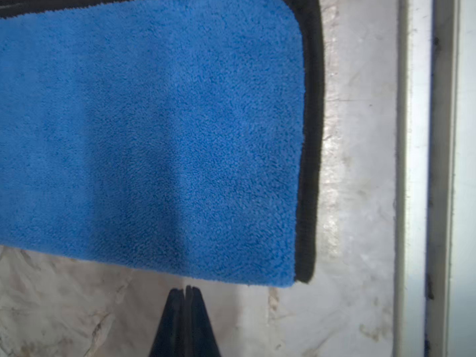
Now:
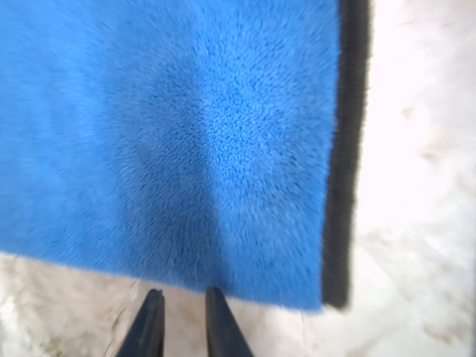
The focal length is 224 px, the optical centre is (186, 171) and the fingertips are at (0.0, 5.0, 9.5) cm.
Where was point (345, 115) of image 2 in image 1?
[309, 132]
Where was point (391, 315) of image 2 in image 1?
[336, 318]
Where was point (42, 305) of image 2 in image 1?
[20, 310]
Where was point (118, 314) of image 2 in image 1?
[101, 318]
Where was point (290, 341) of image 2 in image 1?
[258, 342]
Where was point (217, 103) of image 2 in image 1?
[215, 118]
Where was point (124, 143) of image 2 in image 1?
[135, 145]
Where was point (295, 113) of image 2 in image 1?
[274, 130]
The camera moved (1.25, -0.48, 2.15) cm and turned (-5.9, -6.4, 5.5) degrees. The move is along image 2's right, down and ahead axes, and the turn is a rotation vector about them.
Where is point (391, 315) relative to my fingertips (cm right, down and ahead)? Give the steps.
In image 1: (336, 318)
Lens distortion: small, but non-square pixels can throw off triangulation
Estimated depth ≈ 9.7 cm
Right of the camera ≈ 8.9 cm
Down from the camera ≈ 5.8 cm
Offset = (right, down, depth) − fingertips = (8.9, 5.8, 9.7) − (0.0, 5.0, 9.5) = (8.9, 0.8, 0.2) cm
If I closed now, would that point be between the fingertips? no
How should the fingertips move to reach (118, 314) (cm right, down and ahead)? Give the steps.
In image 1: (101, 318)
Lens distortion: small
Corrected for the turn = (101, 318) rotated by (5.9, 6.4, -5.5) degrees = (145, 289)
Disparity in x = 145 − 118 = 27 px
Pixels from centre = 145 − 186 = -41 px
Depth = (focal length × move right − pixels from centre × move ahead) ÷ disparity = (224 × 1.25 − (-41) × 2.15) ÷ 27 = (280 − (-88.15)) ÷ 27 = 368.15 ÷ 27 = 13.6 cm
Right of the camera ≈ -4.1 cm
Down from the camera ≈ 8.1 cm
Offset = (right, down, depth) − fingertips = (-4.1, 8.1, 13.6) − (0.0, 5.0, 9.5) = (-4.1, 3.1, 4.1) cm
If I closed now, would that point be between the fingertips? no
